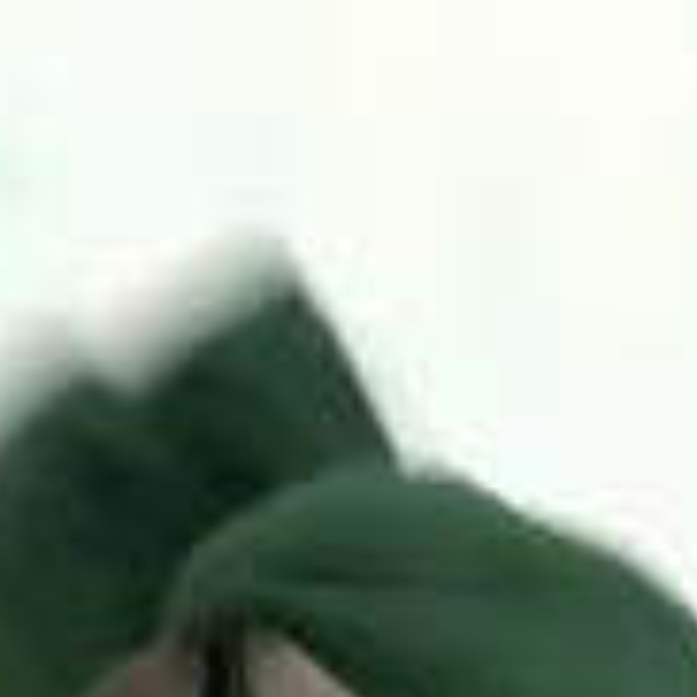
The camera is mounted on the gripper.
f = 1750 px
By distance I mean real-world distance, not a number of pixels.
Operator: Pixel column 440, row 3 and pixel column 647, row 287: distance? Reply in plain English.
Robot: The distance separating pixel column 440, row 3 and pixel column 647, row 287 is roughly 0.119 metres.
Operator: how far is pixel column 80, row 42 from pixel column 639, row 310 in real life
Reply in plain English.
Robot: In the real scene, pixel column 639, row 310 and pixel column 80, row 42 are separated by 0.204 metres, point to point.
Operator: What is the distance between the camera and pixel column 26, row 126? Reply in plain English.
Robot: In this image, the depth of pixel column 26, row 126 is roughly 0.570 metres.
Operator: Where along the depth axis is pixel column 80, row 42, counting from the camera? Reply in plain English.
Robot: In camera coordinates, pixel column 80, row 42 has a depth of 0.581 metres.
Operator: Find the depth of pixel column 639, row 310. Reply in plain English.
Robot: From the lens, pixel column 639, row 310 is about 0.569 metres away.
Operator: How far does the camera sit from pixel column 647, row 287? Reply in plain English.
Robot: In this image, the depth of pixel column 647, row 287 is roughly 0.572 metres.
Operator: what is distance of pixel column 409, row 225 to the camera
Reply in plain English.
Robot: Pixel column 409, row 225 has a depth from the camera of 0.570 metres.
Operator: In this picture, how far from the camera is pixel column 57, row 118? Reply in plain English.
Robot: The camera is separated from pixel column 57, row 118 by 0.572 metres.
